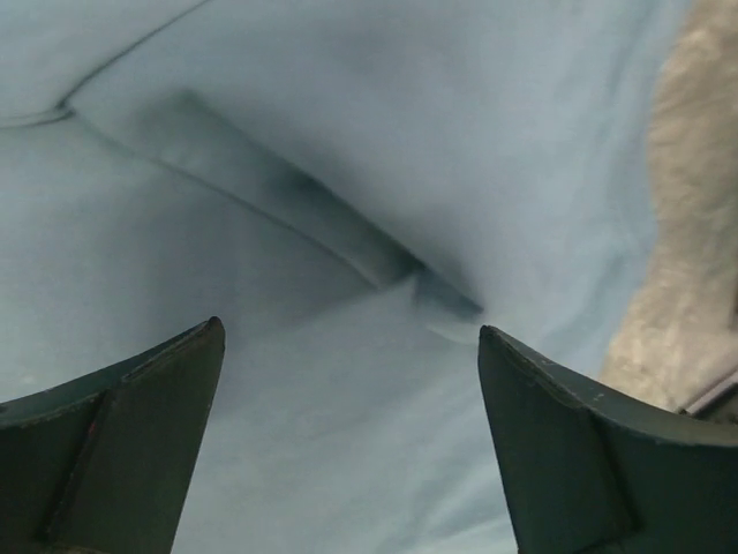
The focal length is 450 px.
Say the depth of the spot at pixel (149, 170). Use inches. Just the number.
5.5
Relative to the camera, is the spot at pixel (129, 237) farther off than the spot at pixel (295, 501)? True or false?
false
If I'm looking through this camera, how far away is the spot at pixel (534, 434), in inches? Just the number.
3.9
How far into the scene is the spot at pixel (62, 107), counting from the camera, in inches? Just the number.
4.9
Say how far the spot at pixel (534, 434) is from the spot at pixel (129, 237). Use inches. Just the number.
5.1
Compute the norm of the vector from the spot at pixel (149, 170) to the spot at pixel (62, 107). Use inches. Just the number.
1.0
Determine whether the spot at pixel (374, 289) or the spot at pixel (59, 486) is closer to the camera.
spot at pixel (59, 486)
